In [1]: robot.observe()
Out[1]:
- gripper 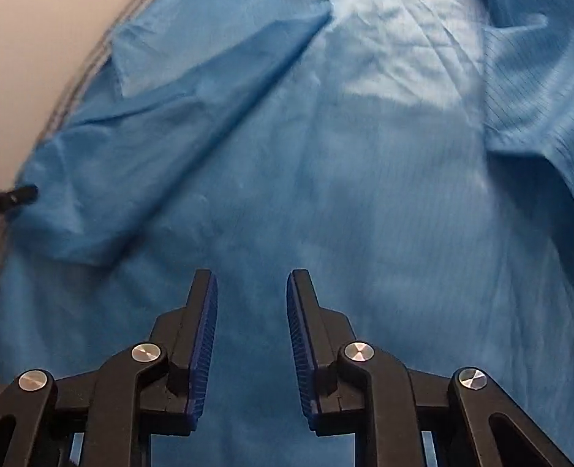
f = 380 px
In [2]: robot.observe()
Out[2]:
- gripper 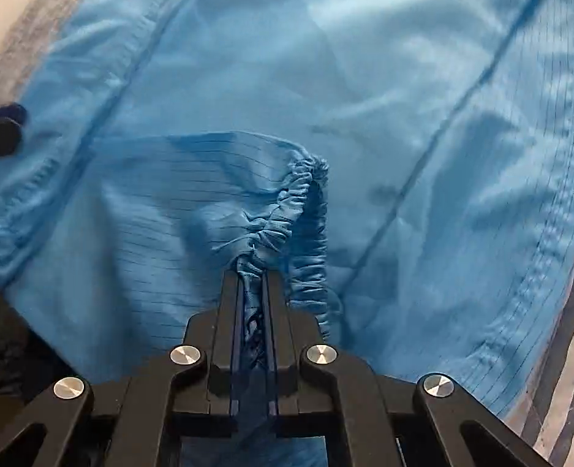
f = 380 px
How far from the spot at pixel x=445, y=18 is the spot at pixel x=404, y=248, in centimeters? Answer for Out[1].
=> 20 centimetres
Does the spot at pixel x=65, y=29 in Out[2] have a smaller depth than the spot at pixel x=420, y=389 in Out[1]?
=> nope
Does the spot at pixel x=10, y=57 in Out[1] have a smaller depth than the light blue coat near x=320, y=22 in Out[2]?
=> nope
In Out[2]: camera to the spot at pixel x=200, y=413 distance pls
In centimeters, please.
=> 7 centimetres
